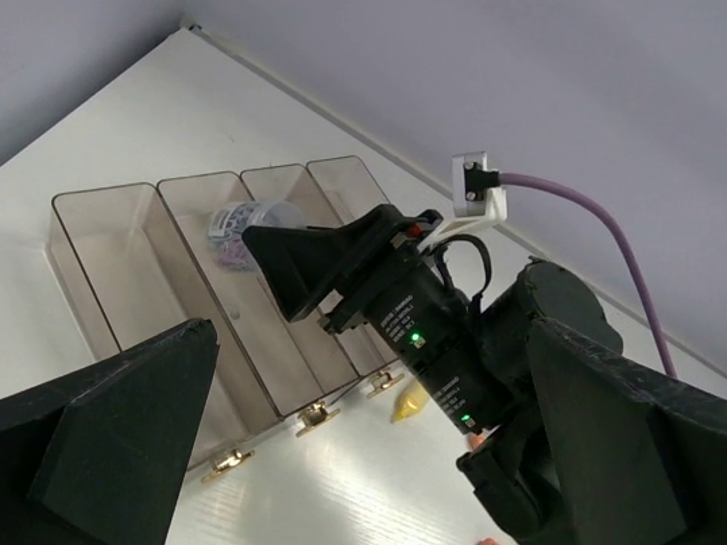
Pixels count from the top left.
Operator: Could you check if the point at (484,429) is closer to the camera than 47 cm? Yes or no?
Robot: yes
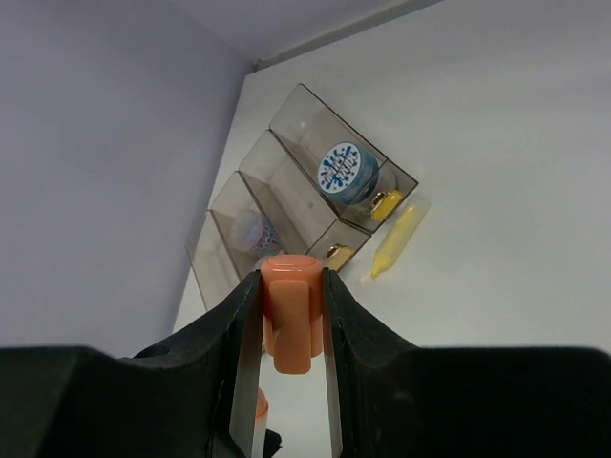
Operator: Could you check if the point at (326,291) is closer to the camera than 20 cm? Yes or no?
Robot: yes
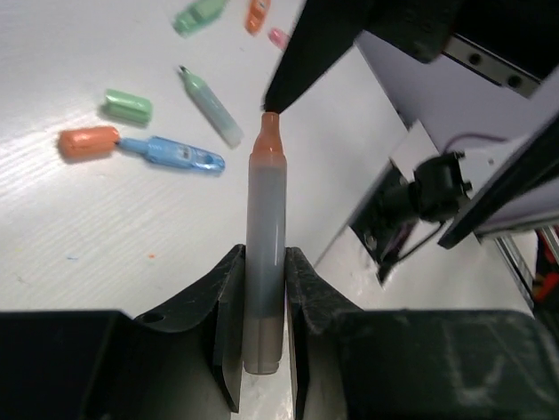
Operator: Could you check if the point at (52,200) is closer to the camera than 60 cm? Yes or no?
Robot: yes
